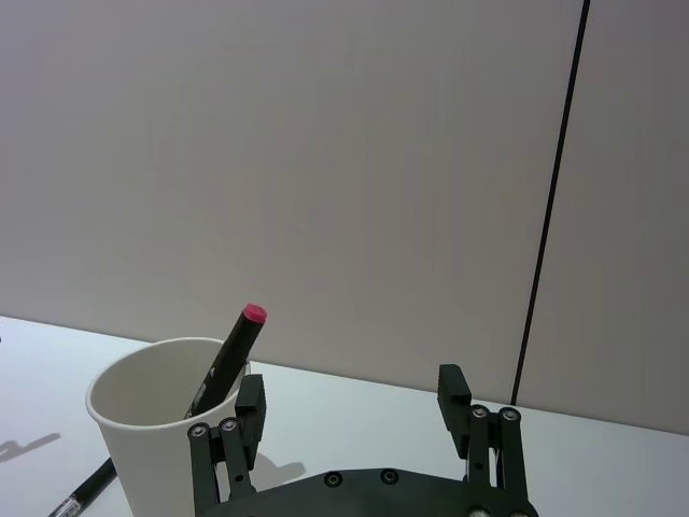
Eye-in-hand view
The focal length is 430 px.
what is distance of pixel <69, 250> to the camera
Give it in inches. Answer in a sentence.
The distance from the camera to pixel <69, 250> is 19.0 inches.
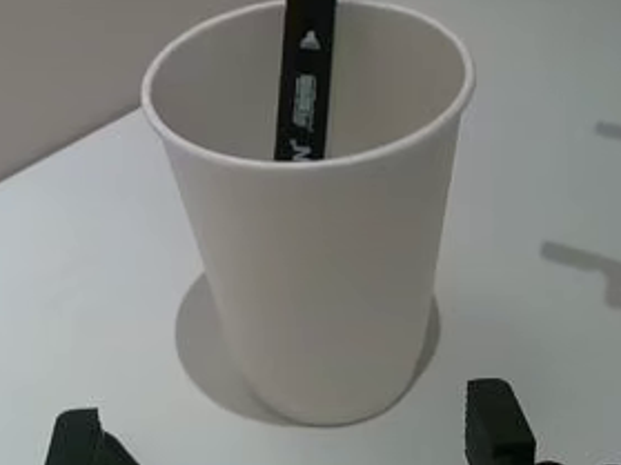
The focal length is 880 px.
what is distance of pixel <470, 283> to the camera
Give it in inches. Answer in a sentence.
The distance from the camera to pixel <470, 283> is 12.8 inches.
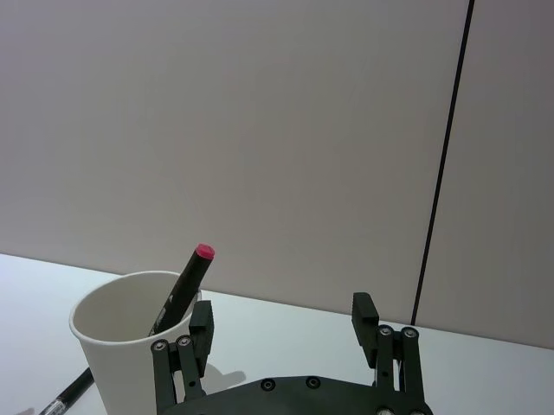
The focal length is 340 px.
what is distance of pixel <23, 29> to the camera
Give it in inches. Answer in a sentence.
The distance from the camera to pixel <23, 29> is 15.7 inches.
